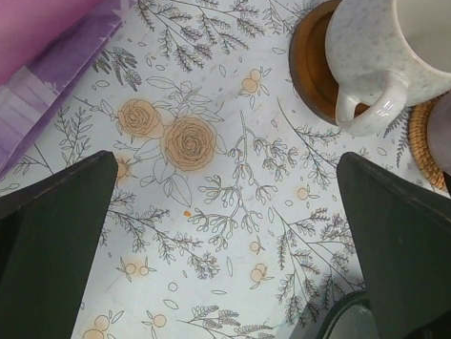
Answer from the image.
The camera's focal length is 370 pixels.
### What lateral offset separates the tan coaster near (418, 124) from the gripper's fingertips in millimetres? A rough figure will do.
Right by 162 mm

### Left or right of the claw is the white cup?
Right

